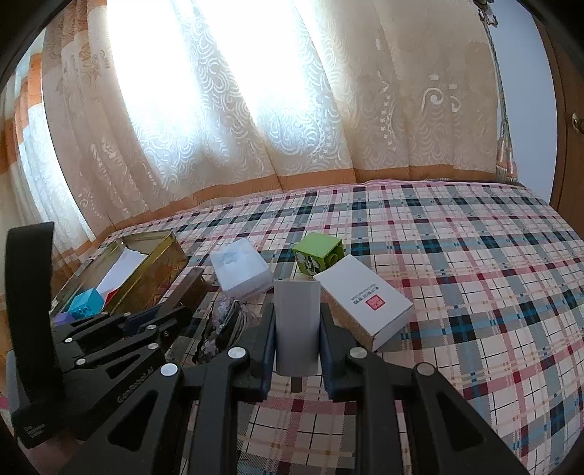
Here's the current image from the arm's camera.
* **camera proximity the plaid bed at (475, 292) vs the spot at pixel (146, 350):** spot at pixel (146, 350)
* **range the plaid bed at (475, 292) to the white block at (296, 322) (m):** 0.17
* **range to the spot at pixel (365, 324) (m):** 0.14
* **further back: the spot at pixel (399, 239) or the white carton at (361, 300):** spot at pixel (399, 239)
* **d(the spot at pixel (146, 350), the white carton at (361, 300)) (m):** 0.15
* **sensor-to-white block at (296, 322) distance (m):** 0.10
